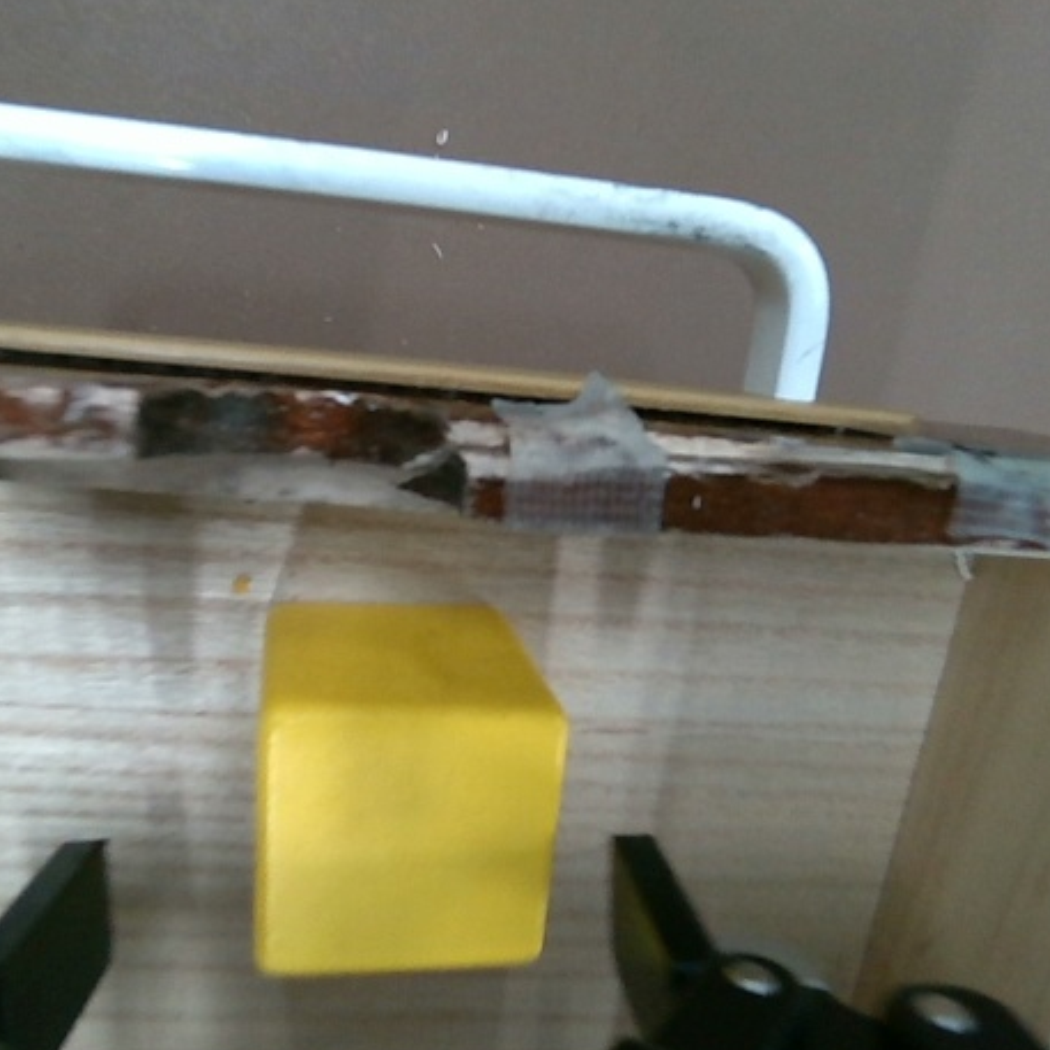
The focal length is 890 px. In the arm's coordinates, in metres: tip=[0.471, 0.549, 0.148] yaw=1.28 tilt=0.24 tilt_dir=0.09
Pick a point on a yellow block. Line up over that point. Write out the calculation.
Yellow block: pixel (405, 789)
Spot straight below the gripper: (360, 855)
Gap right in the image ≈ 0.006 m
Gap up in the image ≈ 0.032 m
Image right, in the arm's axes = (cos(yaw), sin(yaw)) = (cos(1.28), sin(1.28)) = (0.287, 0.958)
Image up, in the arm's axes = (-sin(yaw), cos(yaw)) = (-0.958, 0.287)
Move = gap right × image right + gap up × image up = 0.006 × (0.287, 0.958) + 0.032 × (-0.958, 0.287) = (-0.029, 0.015) m
New position = tip + move = (0.471, 0.549) + (-0.029, 0.015) = (0.442, 0.564) m
Distance to move = √((-0.029)² + 0.015²) = 0.033 m
Lined up before moving (within 0.02 m)? 0.033 ≥ 0.02, so no
